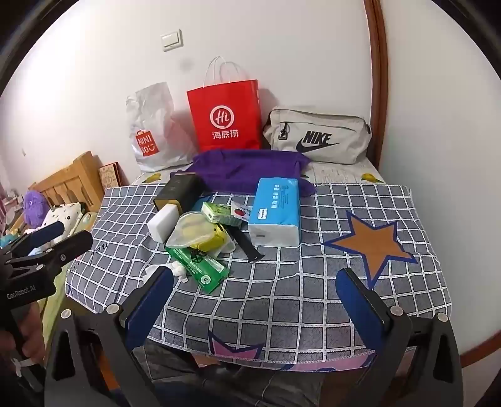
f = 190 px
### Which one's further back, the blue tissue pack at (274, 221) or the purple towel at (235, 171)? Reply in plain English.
The more distant is the purple towel.

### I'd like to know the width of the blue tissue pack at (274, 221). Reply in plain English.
About 8.6 centimeters, judging by the image.

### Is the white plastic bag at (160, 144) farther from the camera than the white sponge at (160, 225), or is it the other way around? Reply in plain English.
The farther one is the white plastic bag.

